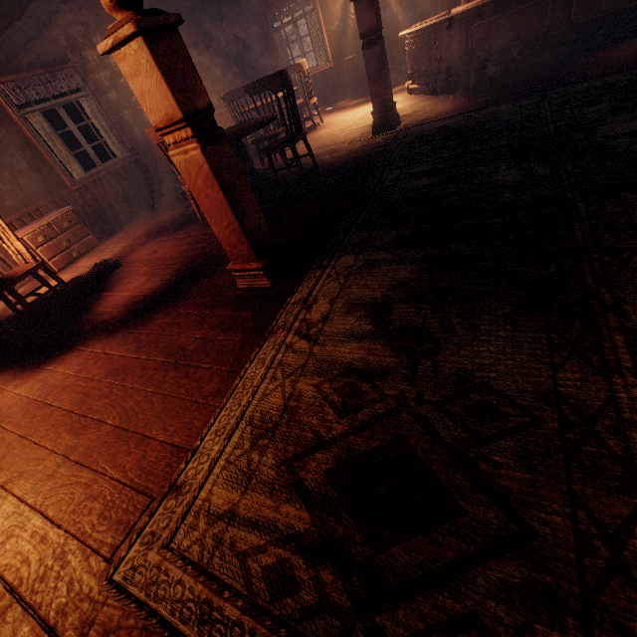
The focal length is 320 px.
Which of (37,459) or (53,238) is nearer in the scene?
(37,459)

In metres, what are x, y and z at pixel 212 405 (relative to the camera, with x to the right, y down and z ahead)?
(-0.59, 0.49, 1.77)

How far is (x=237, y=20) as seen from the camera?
342 inches

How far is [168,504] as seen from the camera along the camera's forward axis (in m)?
1.39

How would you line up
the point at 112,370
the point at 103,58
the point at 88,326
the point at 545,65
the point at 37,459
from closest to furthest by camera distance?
the point at 37,459, the point at 112,370, the point at 88,326, the point at 545,65, the point at 103,58

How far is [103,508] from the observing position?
1.51 metres

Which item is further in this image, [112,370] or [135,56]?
[112,370]

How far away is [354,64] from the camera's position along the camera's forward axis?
8375 millimetres

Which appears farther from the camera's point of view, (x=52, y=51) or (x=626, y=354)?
(x=52, y=51)

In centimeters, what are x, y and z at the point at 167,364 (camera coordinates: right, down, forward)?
(-104, 32, 220)

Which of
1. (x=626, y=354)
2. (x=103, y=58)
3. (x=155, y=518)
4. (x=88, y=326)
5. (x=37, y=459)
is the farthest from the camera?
(x=103, y=58)

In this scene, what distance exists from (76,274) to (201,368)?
153 inches

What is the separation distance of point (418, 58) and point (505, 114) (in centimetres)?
338

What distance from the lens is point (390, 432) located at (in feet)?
4.28

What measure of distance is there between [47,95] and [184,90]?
18.4 ft

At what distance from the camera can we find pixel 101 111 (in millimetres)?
6039

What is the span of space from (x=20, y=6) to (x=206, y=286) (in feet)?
20.5

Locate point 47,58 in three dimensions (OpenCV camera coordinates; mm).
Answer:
(-4544, -4360, 5336)

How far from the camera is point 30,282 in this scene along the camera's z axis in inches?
201

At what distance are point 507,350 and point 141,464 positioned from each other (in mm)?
1849

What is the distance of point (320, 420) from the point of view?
1.45 m

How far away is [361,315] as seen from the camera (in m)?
1.88

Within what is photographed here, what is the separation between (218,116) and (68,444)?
9146 mm
